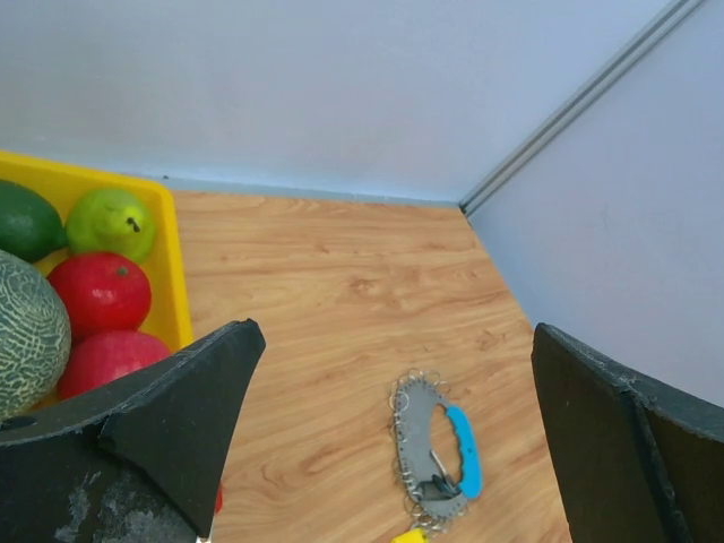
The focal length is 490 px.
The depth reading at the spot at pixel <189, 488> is 10.7 cm.
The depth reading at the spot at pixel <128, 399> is 8.8 cm.
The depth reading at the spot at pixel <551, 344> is 12.8 cm.
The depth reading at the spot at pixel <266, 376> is 50.8 cm.
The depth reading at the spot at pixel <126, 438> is 8.2 cm.
